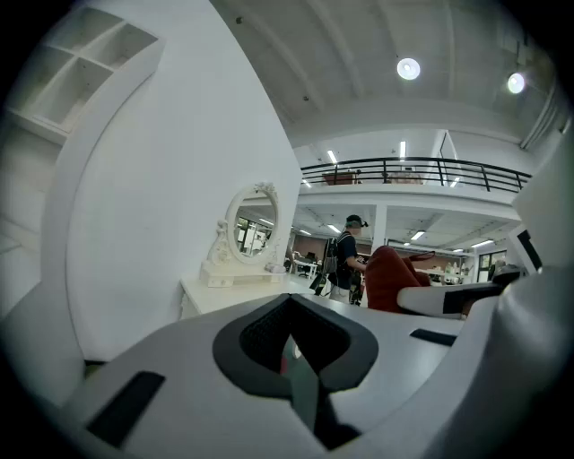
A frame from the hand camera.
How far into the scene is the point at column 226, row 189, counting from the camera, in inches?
32.9 inches
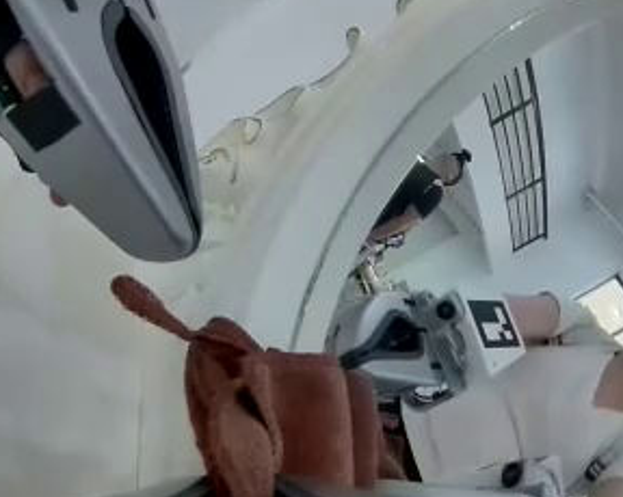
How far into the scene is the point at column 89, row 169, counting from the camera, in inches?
3.2 inches
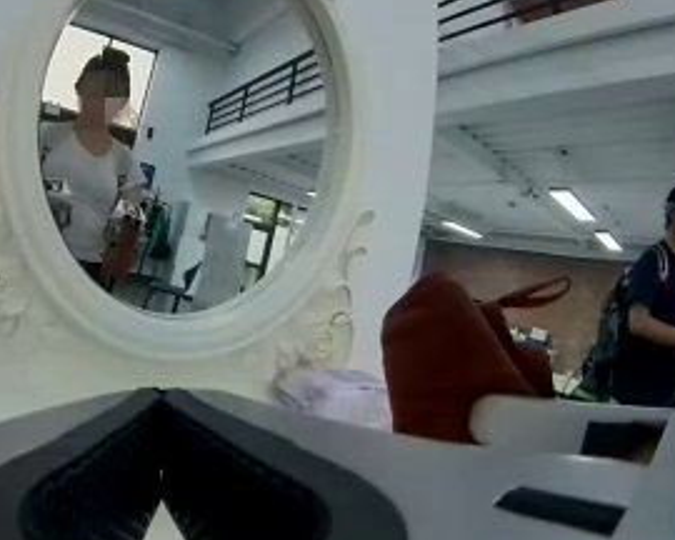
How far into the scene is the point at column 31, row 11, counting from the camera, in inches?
9.9 inches
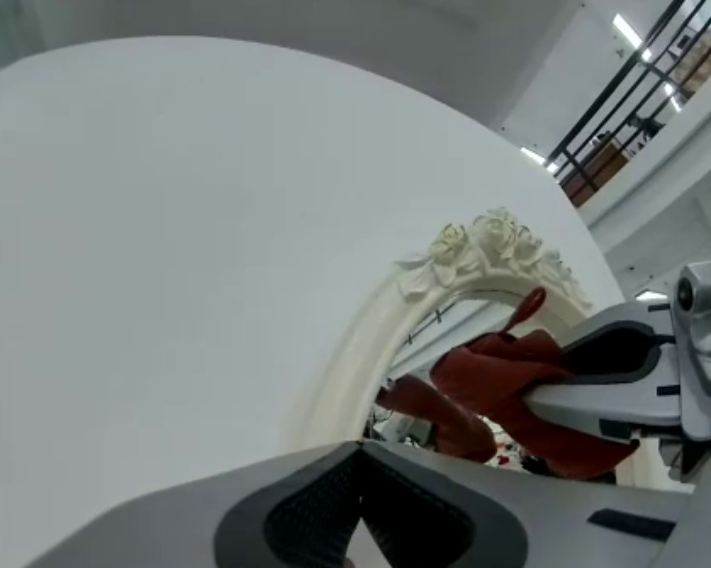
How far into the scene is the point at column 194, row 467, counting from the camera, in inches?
4.7 inches
